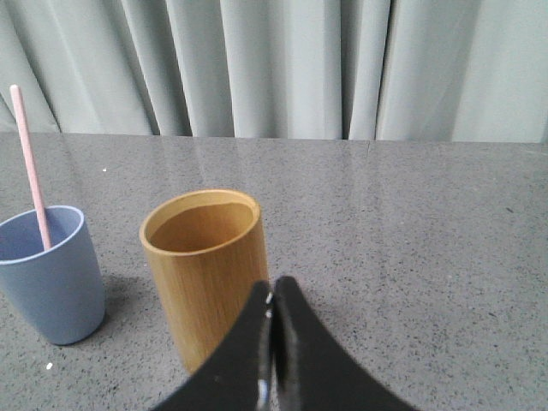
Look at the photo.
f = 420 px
<question>quick q: the spot at <249, 41> under 200 centimeters from the cam?</question>
<answer>Yes</answer>
<question>Can you tell if the spot at <64, 39> is closer to the camera than the spot at <496, 151>?</question>
<answer>No</answer>
<question>Is the spot at <188, 53> less than 170 centimeters away from where the picture was taken?</question>
<answer>Yes</answer>
<question>Which one's further back, the spot at <487, 238> or the spot at <241, 341>?</question>
<answer>The spot at <487, 238>, by depth.</answer>
<question>Say whether the spot at <410, 134> is located less than 30 centimeters from the camera that shot this.</question>
<answer>No</answer>
<question>The spot at <487, 238> from the spot at <249, 41>, distance?</question>
<answer>Around 43.9 centimeters, point to point.</answer>
